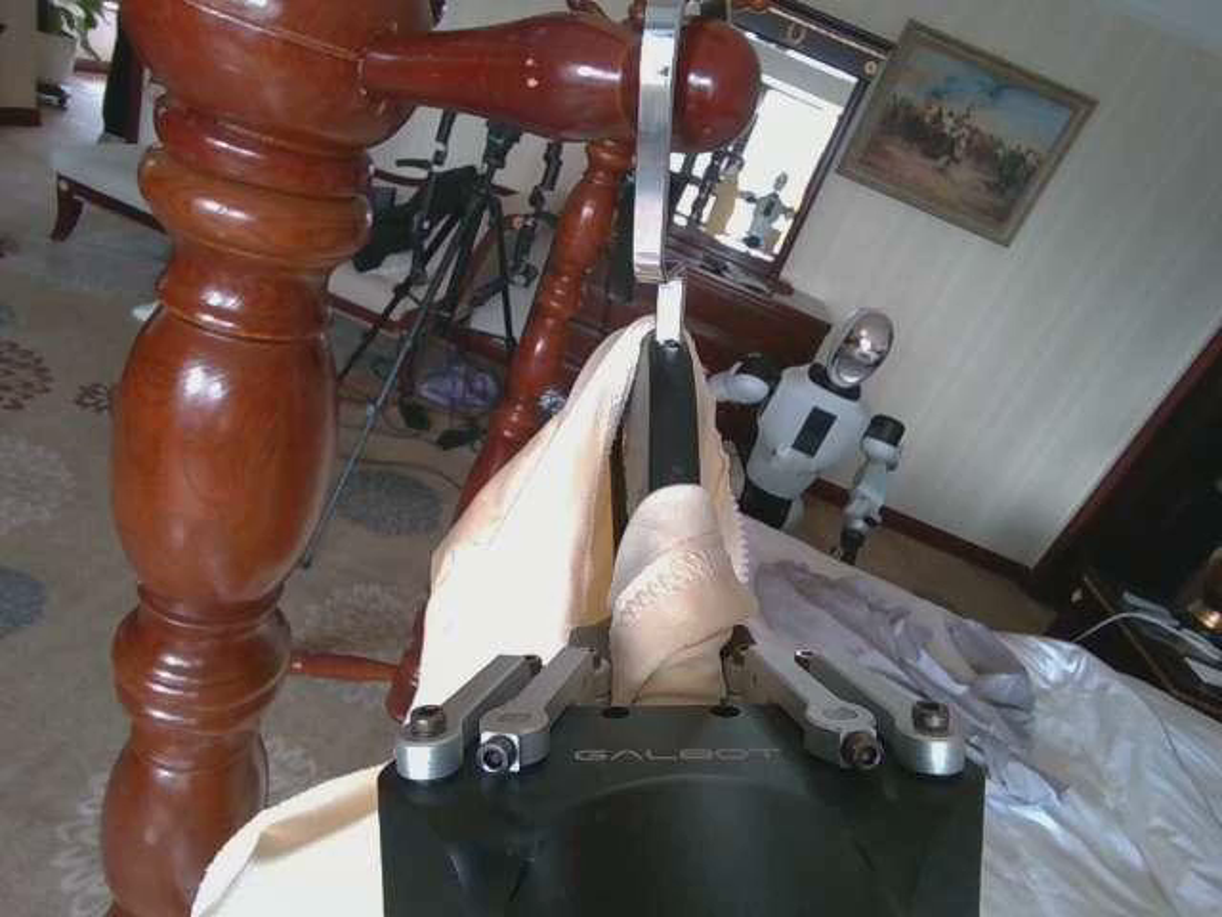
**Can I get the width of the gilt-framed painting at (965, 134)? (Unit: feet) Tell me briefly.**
Side to side, the width of the gilt-framed painting at (965, 134) is about 2.6 ft.

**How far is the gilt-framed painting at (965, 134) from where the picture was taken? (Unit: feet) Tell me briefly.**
The estimated depth of the gilt-framed painting at (965, 134) from the camera is 10.0 ft.

